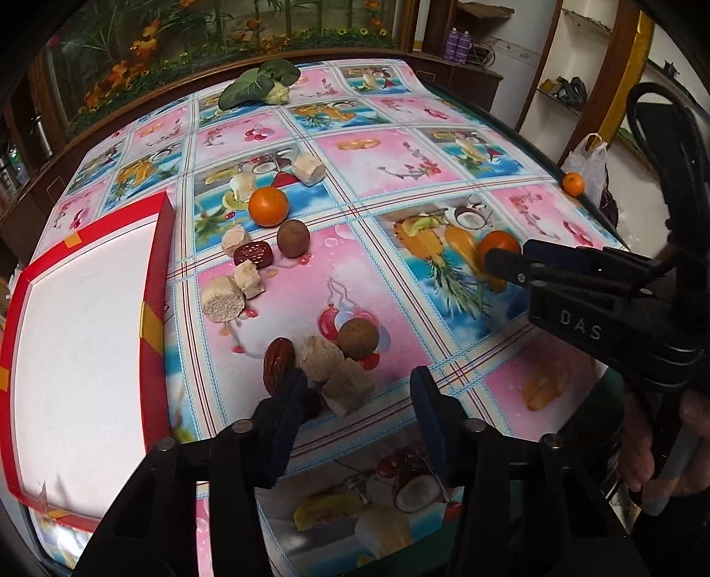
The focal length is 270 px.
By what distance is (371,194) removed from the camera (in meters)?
0.189

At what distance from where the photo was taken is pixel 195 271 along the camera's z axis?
0.503ft

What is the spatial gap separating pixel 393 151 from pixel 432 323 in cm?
17.2

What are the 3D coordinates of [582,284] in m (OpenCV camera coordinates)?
(0.102, -0.008, 0.094)

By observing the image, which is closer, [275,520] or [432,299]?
[275,520]

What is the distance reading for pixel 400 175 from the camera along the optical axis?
0.666 ft

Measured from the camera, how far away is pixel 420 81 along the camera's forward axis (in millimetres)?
385

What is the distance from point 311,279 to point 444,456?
116mm

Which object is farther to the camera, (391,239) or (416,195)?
(416,195)

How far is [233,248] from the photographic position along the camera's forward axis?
15.5 centimetres

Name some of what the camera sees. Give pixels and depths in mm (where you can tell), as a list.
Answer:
- red tray [155,266]: 130 mm
- beige cube [349,393]
- dark red date [278,362]
- beige chunk [320,357]
- round brown fruit [358,340]

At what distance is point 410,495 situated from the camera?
0.098 m

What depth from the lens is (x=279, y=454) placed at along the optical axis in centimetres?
6.7

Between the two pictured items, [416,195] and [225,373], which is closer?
[225,373]

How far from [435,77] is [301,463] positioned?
5.277 ft

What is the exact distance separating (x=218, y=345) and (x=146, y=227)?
0.138 meters

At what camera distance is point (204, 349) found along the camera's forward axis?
0.128m

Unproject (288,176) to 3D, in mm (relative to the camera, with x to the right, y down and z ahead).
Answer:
(-58, -103, 201)
